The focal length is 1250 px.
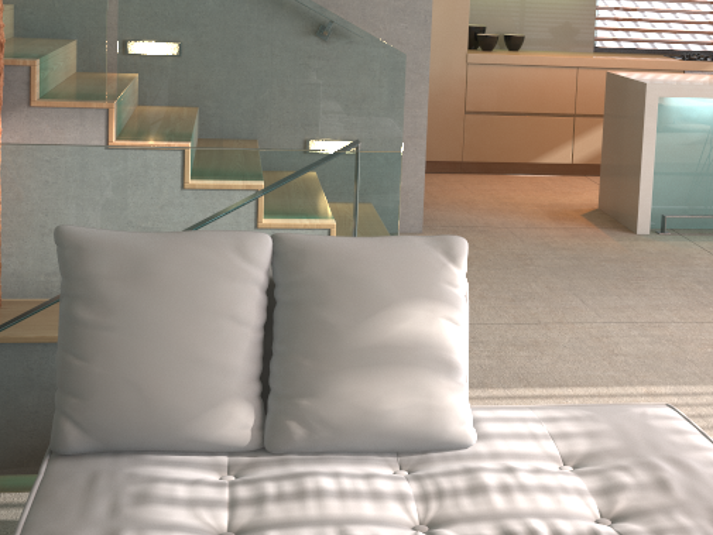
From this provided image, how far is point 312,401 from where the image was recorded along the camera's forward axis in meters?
2.89

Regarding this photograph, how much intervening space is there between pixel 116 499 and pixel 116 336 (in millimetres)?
371

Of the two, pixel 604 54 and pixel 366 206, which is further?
pixel 604 54

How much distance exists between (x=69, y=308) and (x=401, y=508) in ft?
2.81

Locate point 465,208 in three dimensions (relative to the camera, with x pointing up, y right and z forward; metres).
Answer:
(0.38, 0.69, 7.92)

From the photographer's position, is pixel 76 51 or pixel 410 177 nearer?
pixel 76 51

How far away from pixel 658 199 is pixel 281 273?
493cm

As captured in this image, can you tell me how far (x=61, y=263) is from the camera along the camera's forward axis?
288 centimetres

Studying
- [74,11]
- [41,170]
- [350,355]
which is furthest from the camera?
[74,11]

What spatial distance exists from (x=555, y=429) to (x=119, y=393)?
1.05 meters

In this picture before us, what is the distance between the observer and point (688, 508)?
263 centimetres

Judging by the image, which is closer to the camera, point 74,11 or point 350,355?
point 350,355

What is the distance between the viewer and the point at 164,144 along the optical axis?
18.0 feet

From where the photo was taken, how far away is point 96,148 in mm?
3453

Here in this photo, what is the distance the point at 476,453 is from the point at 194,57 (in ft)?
10.0

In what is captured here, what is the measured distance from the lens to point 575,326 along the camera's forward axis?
538 cm

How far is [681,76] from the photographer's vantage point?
7.63m

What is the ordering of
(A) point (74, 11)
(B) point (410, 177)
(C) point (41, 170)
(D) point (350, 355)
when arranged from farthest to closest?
1. (B) point (410, 177)
2. (A) point (74, 11)
3. (C) point (41, 170)
4. (D) point (350, 355)

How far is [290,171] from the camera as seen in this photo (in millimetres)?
3520

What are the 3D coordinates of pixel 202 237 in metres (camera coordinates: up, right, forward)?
(0.07, -0.35, 2.91)

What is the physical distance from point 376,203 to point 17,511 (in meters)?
1.27

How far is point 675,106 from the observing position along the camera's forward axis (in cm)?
731

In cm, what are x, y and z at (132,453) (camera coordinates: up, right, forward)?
(-41, -50, 290)
